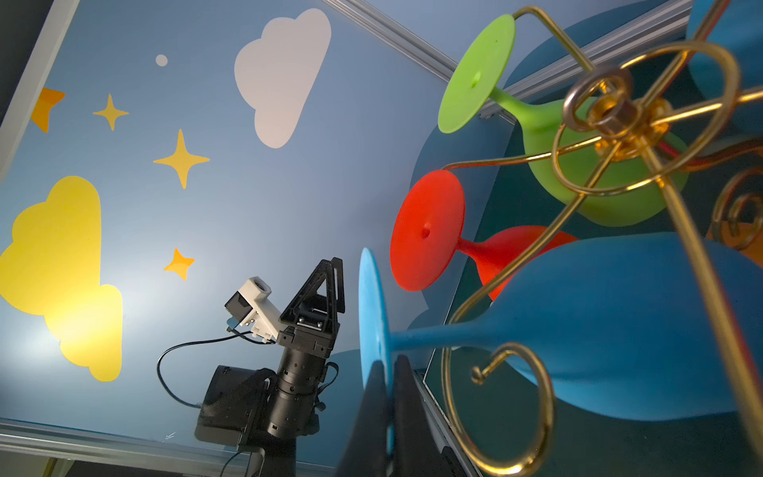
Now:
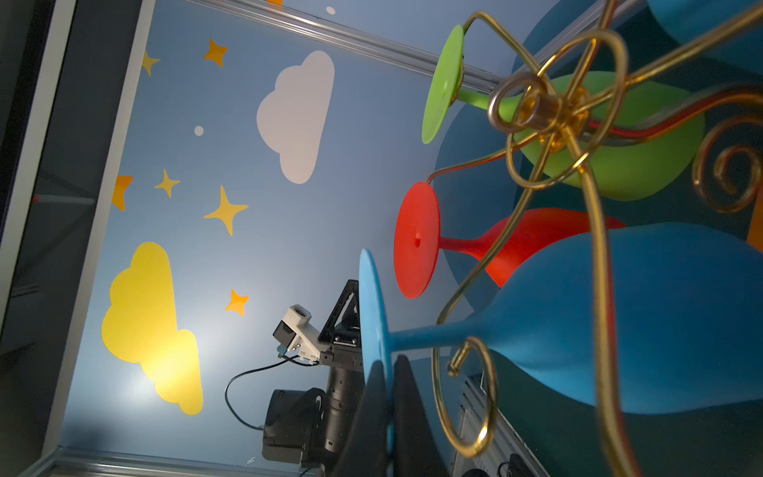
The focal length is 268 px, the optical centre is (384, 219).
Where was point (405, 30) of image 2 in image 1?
[413, 14]
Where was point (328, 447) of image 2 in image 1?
[271, 431]
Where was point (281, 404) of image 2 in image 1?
[226, 382]
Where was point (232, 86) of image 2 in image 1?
[210, 19]
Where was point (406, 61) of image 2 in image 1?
[406, 48]
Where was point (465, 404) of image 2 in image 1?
hidden
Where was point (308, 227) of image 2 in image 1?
[274, 197]
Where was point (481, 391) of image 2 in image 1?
[422, 385]
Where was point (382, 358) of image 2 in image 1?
on the gripper
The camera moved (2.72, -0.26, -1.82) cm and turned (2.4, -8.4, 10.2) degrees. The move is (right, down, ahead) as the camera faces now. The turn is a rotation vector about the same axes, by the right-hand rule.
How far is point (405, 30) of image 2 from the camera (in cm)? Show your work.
Same point in image 1: (413, 14)
Lens distortion: small, but non-square pixels can throw off triangulation
Depth: about 61.1 cm
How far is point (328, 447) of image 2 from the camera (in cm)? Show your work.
Same point in image 1: (271, 431)
Lens distortion: small, but non-square pixels can throw off triangulation
Depth: about 33.7 cm
